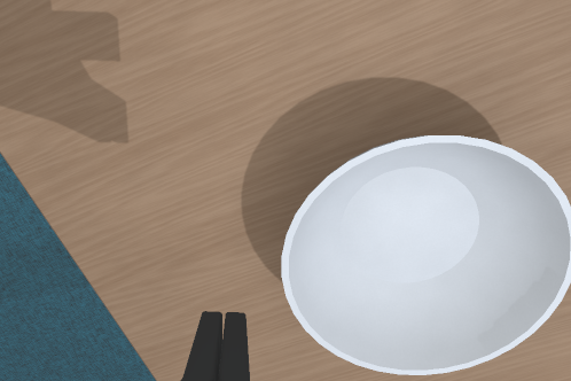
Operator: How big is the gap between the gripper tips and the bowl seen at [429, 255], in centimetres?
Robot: 12.9
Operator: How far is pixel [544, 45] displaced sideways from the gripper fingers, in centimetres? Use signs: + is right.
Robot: 12.1
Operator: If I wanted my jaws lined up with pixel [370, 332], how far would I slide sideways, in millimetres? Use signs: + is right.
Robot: 61
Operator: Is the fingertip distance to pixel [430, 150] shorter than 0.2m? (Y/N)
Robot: Y
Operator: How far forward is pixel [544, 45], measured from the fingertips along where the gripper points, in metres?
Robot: 0.089
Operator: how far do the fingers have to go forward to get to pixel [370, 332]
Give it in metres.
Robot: 0.074
